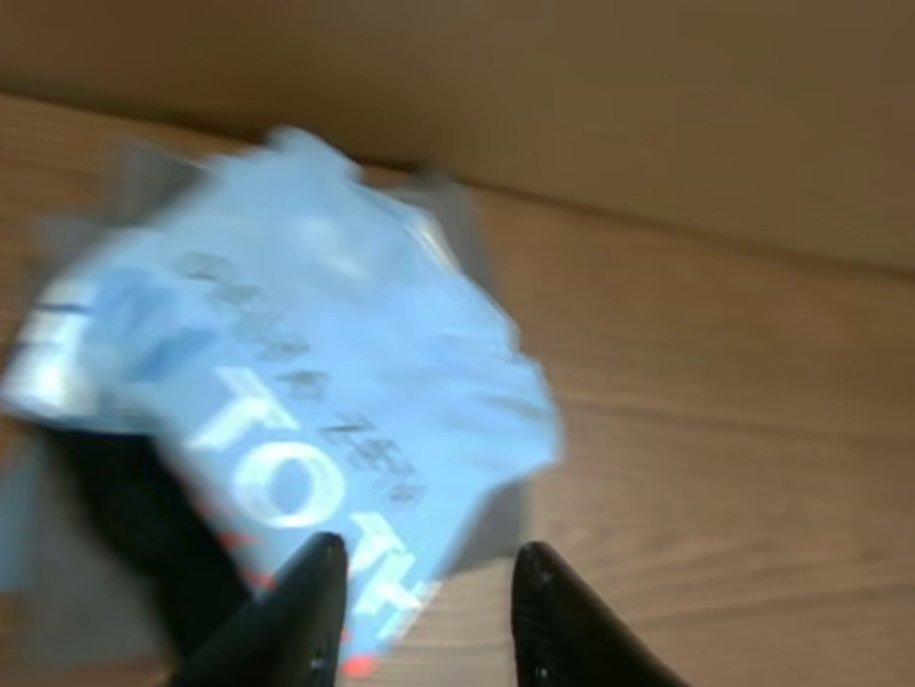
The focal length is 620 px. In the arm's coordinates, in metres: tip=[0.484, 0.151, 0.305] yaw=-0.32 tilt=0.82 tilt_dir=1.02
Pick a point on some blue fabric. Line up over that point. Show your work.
Blue fabric: pixel (269, 333)
Where the gripper would land: (308, 559)
Error right in the image ≈ -0.032 m
Error up in the image ≈ 0.090 m
Image right, in the arm's axes = (cos(yaw), sin(yaw)) = (cos(-0.32), sin(-0.32)) = (0.949, -0.315)
Image up, in the arm's axes = (-sin(yaw), cos(yaw)) = (0.315, 0.949)
Move = error right × image right + error up × image up = -0.032 × (0.949, -0.315) + 0.090 × (0.315, 0.949) = (-0.002, 0.095) m
Goal = tip + move = (0.484, 0.151) + (-0.002, 0.095) = (0.482, 0.246) m
Length of the move = √((-0.002)² + 0.095²) = 0.095 m
Lined up before the move (within 0.02 m)? 0.095 ≥ 0.02, so no
